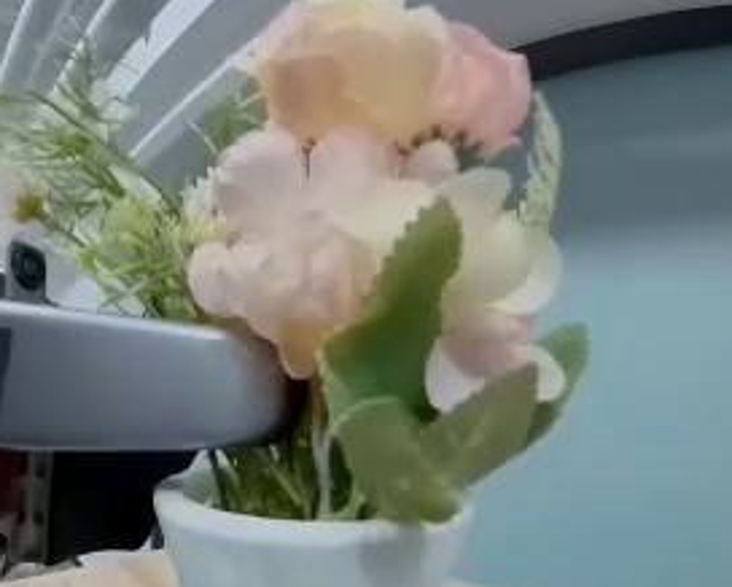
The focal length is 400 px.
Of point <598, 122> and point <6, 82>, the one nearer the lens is point <598, 122>.
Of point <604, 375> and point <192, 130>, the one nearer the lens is point <604, 375>.
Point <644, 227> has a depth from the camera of 78.2cm.
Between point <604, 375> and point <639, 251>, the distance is 25.3cm.
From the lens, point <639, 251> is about 78.0cm away.
